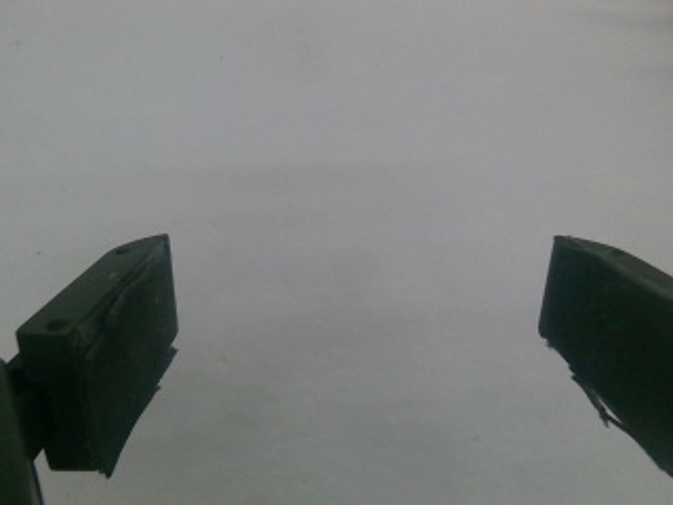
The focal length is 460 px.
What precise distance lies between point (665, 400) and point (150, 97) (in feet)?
0.611

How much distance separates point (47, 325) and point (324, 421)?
0.081 meters

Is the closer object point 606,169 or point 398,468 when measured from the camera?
point 398,468

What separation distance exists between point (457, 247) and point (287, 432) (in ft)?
0.278

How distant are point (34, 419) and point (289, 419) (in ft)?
0.234

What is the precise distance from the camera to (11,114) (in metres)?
0.166

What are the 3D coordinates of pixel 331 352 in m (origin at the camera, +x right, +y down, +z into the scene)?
(-0.002, 0.029, 0.135)

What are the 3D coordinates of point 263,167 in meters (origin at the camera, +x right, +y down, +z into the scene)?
(-0.027, -0.032, 0.169)

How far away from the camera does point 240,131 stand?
17.7 cm

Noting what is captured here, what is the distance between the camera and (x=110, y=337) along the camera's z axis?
69 millimetres

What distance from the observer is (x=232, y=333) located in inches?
5.25

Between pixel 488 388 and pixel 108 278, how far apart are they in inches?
4.28

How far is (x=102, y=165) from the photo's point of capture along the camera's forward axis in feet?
0.524

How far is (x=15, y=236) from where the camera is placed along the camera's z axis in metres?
0.140

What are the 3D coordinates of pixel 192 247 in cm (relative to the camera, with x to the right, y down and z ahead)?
(-4.7, -0.2, 14.7)

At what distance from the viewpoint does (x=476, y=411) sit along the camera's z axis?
13.1cm

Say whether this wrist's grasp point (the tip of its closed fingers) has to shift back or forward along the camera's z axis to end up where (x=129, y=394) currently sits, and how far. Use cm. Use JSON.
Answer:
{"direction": "back", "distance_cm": 3.7}

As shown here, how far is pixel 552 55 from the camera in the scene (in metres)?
0.233

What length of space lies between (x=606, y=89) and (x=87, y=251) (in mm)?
237

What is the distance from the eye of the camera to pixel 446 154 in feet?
0.608

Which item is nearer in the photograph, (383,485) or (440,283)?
(383,485)

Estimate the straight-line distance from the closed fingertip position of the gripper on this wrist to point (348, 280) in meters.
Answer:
0.037

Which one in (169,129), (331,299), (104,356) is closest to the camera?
(104,356)

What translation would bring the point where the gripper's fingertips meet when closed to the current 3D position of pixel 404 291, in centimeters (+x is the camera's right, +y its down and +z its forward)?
(1.8, 1.1, 3.7)

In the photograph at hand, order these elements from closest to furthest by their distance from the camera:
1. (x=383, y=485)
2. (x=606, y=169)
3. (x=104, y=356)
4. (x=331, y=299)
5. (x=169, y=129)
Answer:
(x=104, y=356), (x=383, y=485), (x=331, y=299), (x=169, y=129), (x=606, y=169)

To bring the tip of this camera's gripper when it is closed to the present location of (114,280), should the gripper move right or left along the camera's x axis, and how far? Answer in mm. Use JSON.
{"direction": "left", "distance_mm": 41}
